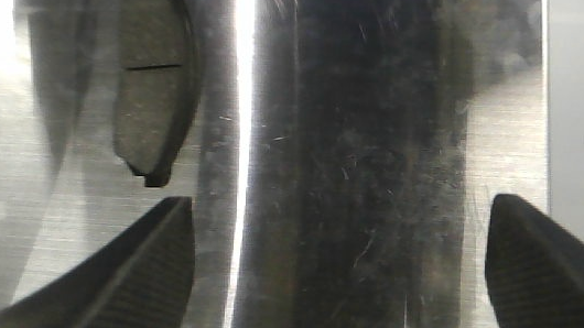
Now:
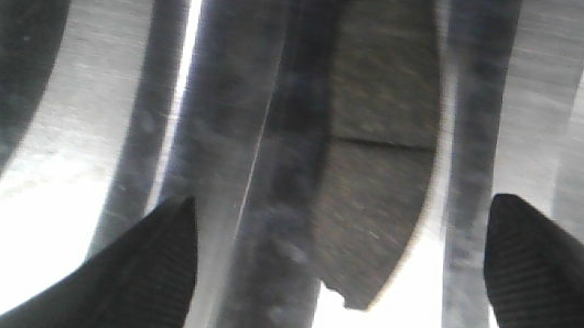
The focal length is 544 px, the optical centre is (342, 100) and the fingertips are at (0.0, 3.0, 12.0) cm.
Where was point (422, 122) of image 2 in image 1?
[170, 49]
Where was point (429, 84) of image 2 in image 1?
[171, 27]
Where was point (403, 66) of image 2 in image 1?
[156, 20]
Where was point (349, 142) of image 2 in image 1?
[131, 69]
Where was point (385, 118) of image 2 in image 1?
[148, 50]
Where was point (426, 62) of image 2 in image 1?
[169, 15]
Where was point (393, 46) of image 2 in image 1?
[149, 10]
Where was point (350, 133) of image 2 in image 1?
[131, 63]
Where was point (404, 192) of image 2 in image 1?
[164, 92]
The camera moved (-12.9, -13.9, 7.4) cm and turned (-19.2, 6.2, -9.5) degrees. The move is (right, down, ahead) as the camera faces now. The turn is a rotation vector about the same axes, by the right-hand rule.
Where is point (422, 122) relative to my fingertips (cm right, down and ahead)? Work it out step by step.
Match in image 1: (170, 49)
Lens distortion: small
With the camera's turn undone = (170, 49) rotated by (19.2, -6.2, 9.5) degrees = (109, -194)
Parallax in y = -194 - 122 = -316 px
Pixels from centre = -194 - 100 = -294 px
Depth = (focal length * move down - pixels from centre * move ahead) / parallax = (544 * (-13.9) - (-294) * 7.4) / (-316) = (-7561.6 - (-2175.6)) / (-316) = -5386 / (-316) = 17.0 cm
Right of the camera = (x - centre x) * depth / focal length = (422 - 342) * 17.0 / 544 = 2.5 cm
Down from the camera = (y - centre y) * depth / focal length = (122 - 100) * 17.0 / 544 = 0.7 cm
Offset = (right, down, depth) - fingertips = (2.5, 0.7, 17.0) - (0.0, 3.0, 12.0) = (2.5, -2.3, 5.0) cm
Would the fingertips close on that exact spot? no
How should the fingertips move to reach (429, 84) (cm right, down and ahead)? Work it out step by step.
Match in image 1: (171, 27)
Lens distortion: small
With the camera's turn undone = (171, 27) rotated by (19.2, -6.2, 9.5) degrees = (111, -222)
Parallax in x = 111 - 429 = -318 px
Pixels from centre = 111 - 342 = -231 px
Depth = (focal length * move right - pixels from centre * move ahead) / parallax = (544 * (-12.9) - (-231) * 7.4) / (-318) = (-7017.6 - (-1709.4)) / (-318) = -5308.2 / (-318) = 16.7 cm
Right of the camera = (x - centre x) * depth / focal length = (429 - 342) * 16.7 / 544 = 2.7 cm
Down from the camera = (y - centre y) * depth / focal length = (84 - 100) * 16.7 / 544 = -0.5 cm
Offset = (right, down, depth) - fingertips = (2.7, -0.5, 16.7) - (0.0, 3.0, 12.0) = (2.7, -3.5, 4.7) cm
Would the fingertips close on that exact spot? no
